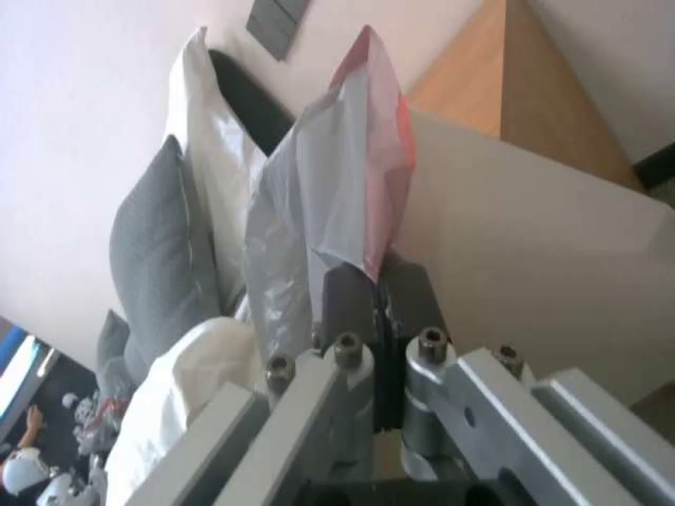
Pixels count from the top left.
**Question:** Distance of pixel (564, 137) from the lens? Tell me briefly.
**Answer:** I'd estimate 47.7 cm.

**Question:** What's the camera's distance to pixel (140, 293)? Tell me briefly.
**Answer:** Roughly 70.1 cm from the viewpoint.

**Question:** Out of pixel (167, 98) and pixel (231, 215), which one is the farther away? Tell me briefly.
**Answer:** That would be pixel (167, 98).

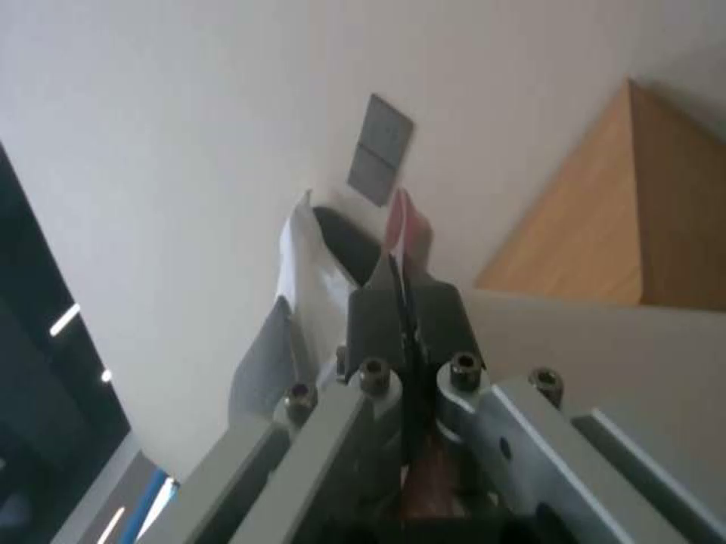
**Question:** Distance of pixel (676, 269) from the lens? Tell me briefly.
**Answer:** I'd estimate 33.0 cm.

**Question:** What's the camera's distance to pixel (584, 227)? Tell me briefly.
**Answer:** Roughly 43.9 cm from the viewpoint.

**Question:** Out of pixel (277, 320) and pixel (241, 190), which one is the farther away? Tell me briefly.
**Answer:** That would be pixel (241, 190).

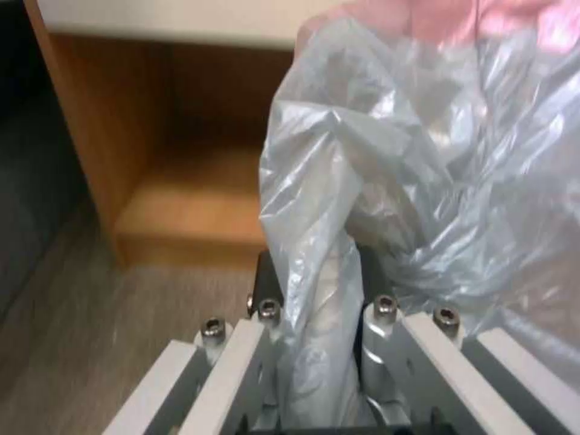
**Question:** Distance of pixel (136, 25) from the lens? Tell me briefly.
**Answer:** I'd estimate 30.2 cm.

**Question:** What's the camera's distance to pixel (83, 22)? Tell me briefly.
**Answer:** Roughly 30.2 cm from the viewpoint.

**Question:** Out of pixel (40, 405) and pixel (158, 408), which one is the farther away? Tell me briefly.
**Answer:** That would be pixel (40, 405).

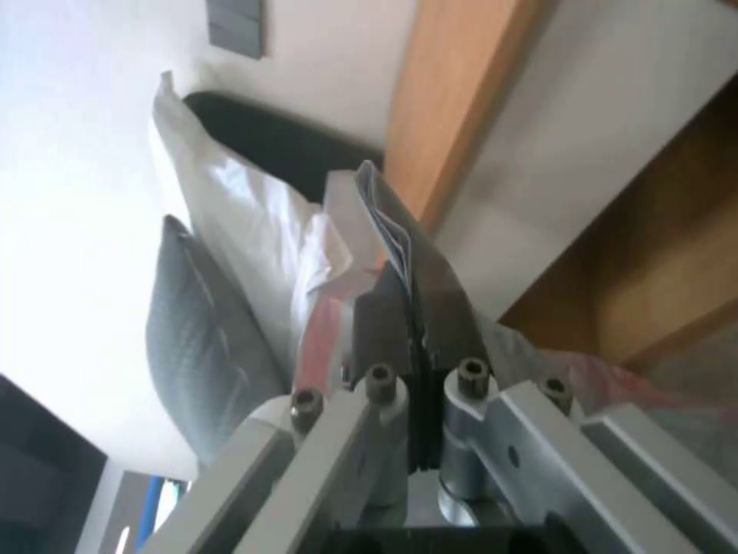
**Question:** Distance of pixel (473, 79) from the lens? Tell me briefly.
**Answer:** I'd estimate 27.2 cm.

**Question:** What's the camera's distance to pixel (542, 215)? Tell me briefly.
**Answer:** Roughly 36.4 cm from the viewpoint.

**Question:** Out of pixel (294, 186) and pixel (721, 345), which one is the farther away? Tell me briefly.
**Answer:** That would be pixel (294, 186).

